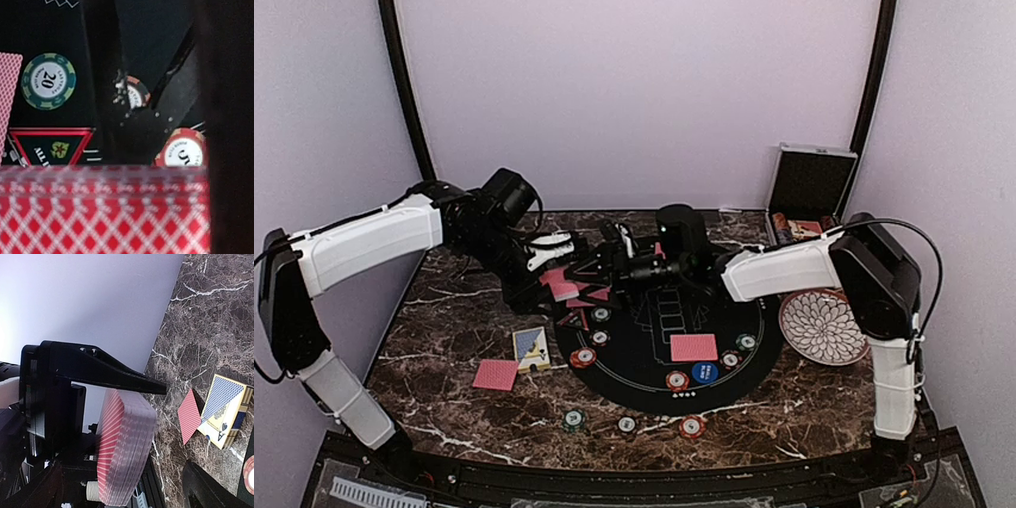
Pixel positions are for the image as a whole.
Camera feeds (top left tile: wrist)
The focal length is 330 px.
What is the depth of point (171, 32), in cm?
23.8
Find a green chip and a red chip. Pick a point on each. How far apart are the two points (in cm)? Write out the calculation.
Green chip: pixel (49, 81), depth ≈ 23.4 cm
Red chip: pixel (183, 151), depth ≈ 22.0 cm
Gap in the image plane ≈ 10.6 cm
Depth gap = 23.4 - 22.0 = 1.4 cm
Straight-line distance = √(gap in the image plane² + depth gap²) = √(10.6² + 1.4²) = 10.7 cm
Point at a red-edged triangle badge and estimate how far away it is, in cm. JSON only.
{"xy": [51, 147], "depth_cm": 23.7}
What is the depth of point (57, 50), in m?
0.244
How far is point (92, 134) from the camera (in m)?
0.235
